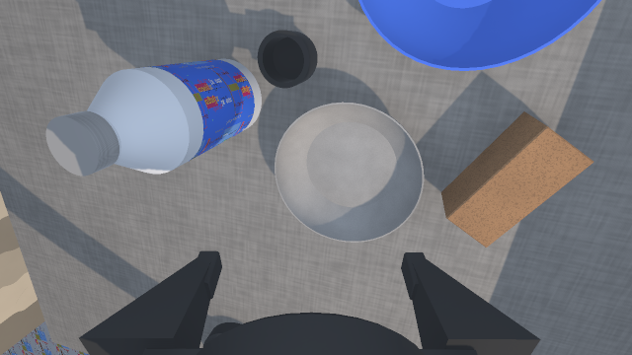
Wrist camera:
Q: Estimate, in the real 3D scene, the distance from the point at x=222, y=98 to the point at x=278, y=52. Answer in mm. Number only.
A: 68
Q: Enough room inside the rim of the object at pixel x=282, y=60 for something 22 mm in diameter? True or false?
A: True
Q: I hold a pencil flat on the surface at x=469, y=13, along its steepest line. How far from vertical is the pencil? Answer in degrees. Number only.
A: 52
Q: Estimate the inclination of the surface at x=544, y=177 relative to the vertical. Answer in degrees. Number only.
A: 90
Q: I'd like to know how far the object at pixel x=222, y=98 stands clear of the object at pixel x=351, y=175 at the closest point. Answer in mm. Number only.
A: 34
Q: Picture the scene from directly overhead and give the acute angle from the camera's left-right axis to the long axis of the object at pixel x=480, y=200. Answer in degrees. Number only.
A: 56
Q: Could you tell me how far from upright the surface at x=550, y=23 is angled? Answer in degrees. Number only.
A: 38
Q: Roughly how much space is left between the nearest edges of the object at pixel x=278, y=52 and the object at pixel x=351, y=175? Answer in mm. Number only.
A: 22
